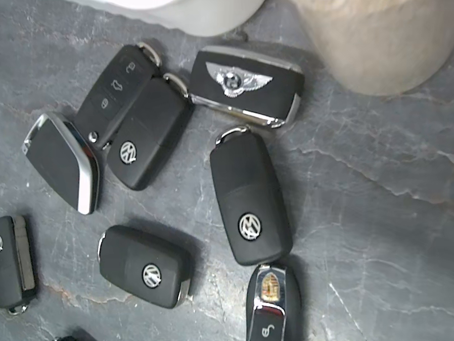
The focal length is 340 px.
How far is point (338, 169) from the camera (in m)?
0.174
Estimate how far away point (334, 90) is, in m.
0.177
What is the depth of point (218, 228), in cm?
20.1
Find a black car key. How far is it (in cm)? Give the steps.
Location: (243, 174)
Edges: (218, 203), (279, 187)
Apparent size = √((279 − 218)² + (203 − 187)²) = 63 px
Real size ≈ 3.4 cm
Depth = focal length × real size ÷ apparent size = 340 × 3.4 ÷ 63 = 18.3 cm
